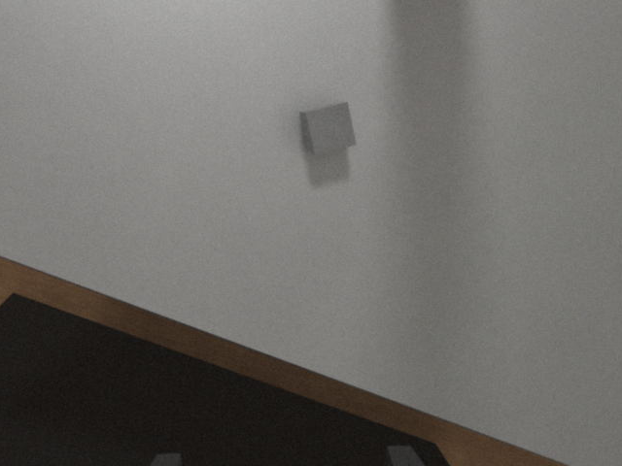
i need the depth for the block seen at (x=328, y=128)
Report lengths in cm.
Around 36 cm.

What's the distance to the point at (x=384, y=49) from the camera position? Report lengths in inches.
Roughly 15 in.

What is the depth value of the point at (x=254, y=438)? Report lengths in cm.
It's 102 cm away.

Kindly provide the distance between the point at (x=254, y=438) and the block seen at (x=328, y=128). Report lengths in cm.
Roughly 79 cm.

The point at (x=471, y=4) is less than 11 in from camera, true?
no

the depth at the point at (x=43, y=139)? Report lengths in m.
About 0.36 m from the camera.

